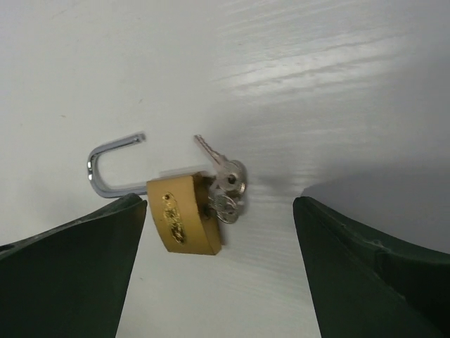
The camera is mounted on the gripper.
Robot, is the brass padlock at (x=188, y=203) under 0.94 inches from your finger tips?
No.
